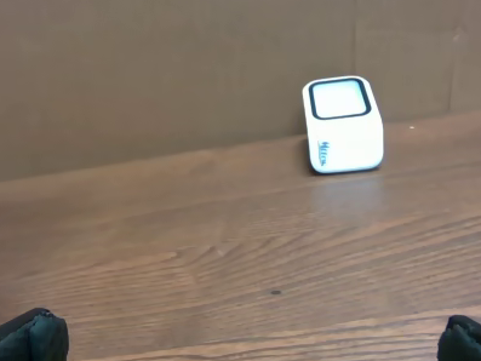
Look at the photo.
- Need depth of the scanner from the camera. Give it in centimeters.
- 47.8 centimeters.
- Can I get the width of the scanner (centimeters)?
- 9.1 centimeters.
